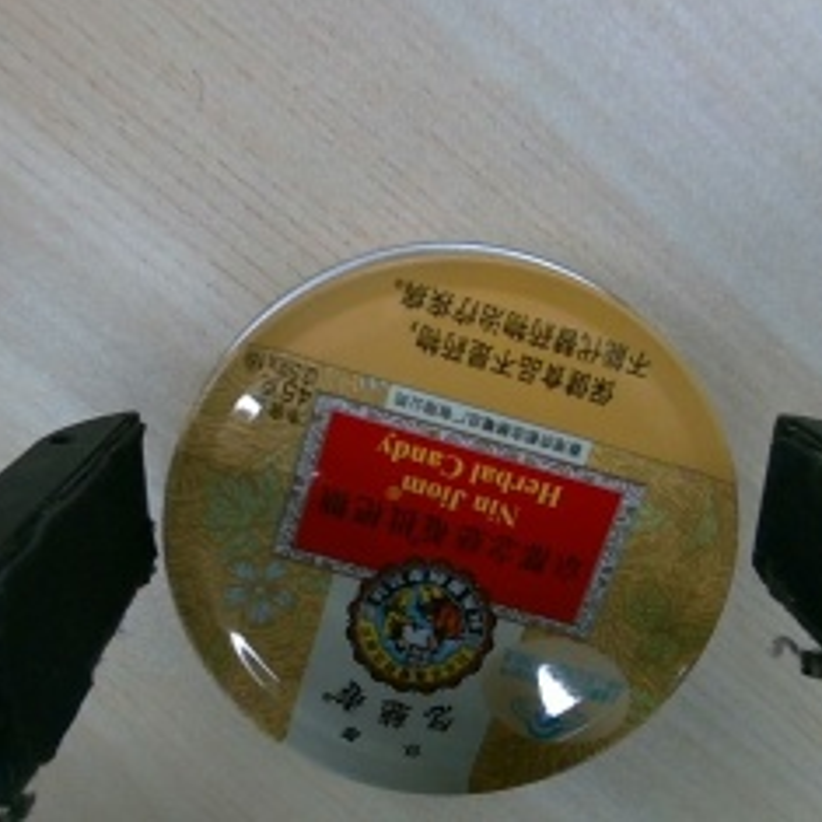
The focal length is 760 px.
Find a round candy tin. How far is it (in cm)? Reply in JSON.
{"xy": [449, 515], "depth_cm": 9.1}
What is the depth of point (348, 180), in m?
0.107
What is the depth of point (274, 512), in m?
0.091
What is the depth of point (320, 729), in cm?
9.6
